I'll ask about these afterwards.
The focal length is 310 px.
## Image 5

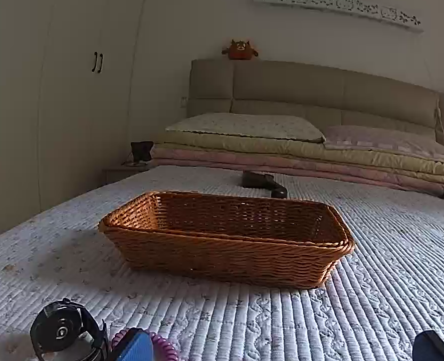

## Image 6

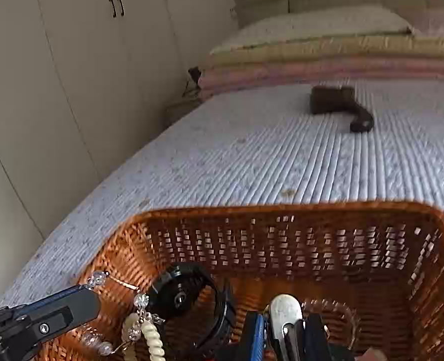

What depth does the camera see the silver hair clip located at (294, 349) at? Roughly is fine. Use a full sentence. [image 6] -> The depth at the silver hair clip located at (294, 349) is 0.1 m.
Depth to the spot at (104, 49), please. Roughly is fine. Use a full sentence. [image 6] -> The estimated depth of the spot at (104, 49) from the camera is 1.4 m.
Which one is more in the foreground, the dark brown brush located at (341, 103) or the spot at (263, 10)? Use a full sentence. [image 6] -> Between the spot at (263, 10) and the dark brown brush located at (341, 103), the nearer to the camera turns out to be the dark brown brush located at (341, 103).
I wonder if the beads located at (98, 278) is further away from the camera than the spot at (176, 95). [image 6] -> Nope.
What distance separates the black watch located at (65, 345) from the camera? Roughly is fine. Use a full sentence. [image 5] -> Looking through the camera, the black watch located at (65, 345) is about 0.2 m away.
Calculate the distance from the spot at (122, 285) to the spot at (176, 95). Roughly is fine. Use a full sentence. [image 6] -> In the real scene, the spot at (122, 285) and the spot at (176, 95) are separated by 1.8 m, point to point.
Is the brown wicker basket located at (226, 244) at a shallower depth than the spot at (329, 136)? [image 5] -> Yep.
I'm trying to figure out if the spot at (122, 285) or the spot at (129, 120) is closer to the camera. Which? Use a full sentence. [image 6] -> Of the spot at (129, 120) and the spot at (122, 285), the one nearer the lens is the spot at (122, 285).
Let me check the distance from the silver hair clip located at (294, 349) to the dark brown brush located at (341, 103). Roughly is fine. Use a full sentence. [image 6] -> From the silver hair clip located at (294, 349) to the dark brown brush located at (341, 103) it is 0.6 m.
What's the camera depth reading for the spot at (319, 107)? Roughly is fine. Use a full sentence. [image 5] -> From where the picture was taken, the spot at (319, 107) is about 1.8 m away.
